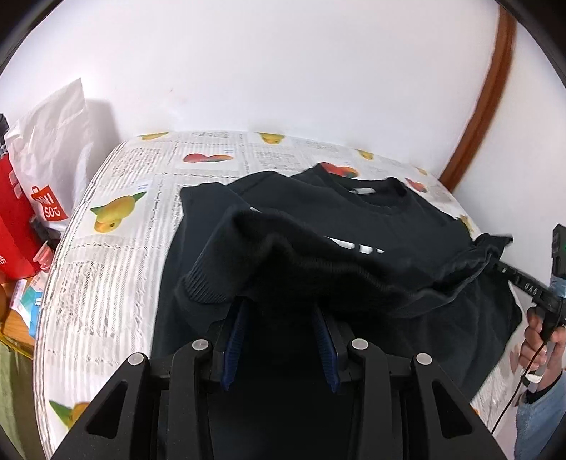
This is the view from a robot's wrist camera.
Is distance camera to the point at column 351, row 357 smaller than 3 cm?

Nope

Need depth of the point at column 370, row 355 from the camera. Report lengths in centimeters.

6.6 cm

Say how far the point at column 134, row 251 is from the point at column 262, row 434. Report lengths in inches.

7.9 in

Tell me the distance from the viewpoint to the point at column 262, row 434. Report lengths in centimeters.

9.8 cm

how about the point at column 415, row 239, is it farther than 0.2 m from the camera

Yep

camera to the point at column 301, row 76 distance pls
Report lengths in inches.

14.7 in

